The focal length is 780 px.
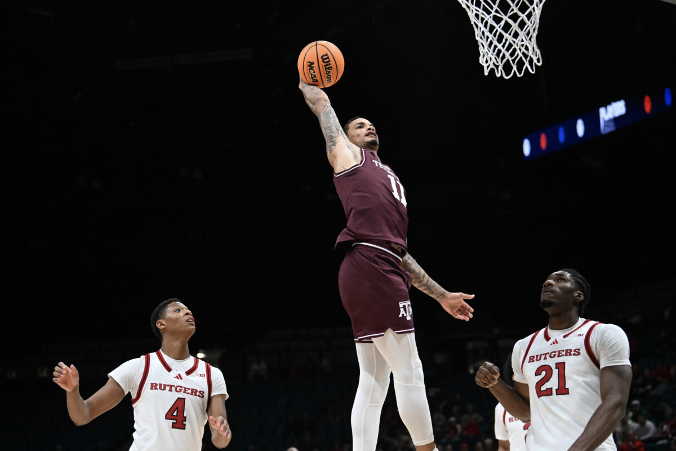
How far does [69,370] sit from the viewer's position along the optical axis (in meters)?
4.38

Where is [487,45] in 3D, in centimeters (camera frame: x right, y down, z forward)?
(116, -140, 601)

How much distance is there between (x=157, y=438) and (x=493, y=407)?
1316cm

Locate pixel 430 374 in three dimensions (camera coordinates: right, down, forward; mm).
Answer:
(2494, 3995, 20859)

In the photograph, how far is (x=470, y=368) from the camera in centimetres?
2278

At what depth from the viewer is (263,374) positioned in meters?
21.5

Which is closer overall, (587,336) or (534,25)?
(587,336)

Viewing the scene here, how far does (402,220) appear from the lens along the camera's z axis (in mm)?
4805

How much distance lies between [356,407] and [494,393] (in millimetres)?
791

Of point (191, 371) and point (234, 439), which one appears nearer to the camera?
point (191, 371)

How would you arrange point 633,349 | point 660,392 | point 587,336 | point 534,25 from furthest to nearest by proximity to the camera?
point 633,349 → point 660,392 → point 534,25 → point 587,336

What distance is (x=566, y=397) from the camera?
3.99 meters

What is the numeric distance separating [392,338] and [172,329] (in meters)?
1.51

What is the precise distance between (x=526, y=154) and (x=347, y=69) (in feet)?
13.5

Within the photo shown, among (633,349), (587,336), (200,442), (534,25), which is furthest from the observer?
(633,349)

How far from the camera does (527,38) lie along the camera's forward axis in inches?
246

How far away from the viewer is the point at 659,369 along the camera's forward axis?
48.4ft

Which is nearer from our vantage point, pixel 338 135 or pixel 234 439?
pixel 338 135

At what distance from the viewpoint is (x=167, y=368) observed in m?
4.87

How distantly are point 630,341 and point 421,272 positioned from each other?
43.2 feet

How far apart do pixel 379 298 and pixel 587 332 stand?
3.74 feet

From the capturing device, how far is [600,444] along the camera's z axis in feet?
12.3

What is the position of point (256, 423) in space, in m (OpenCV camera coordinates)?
(-1.83, 4.45, 17.44)
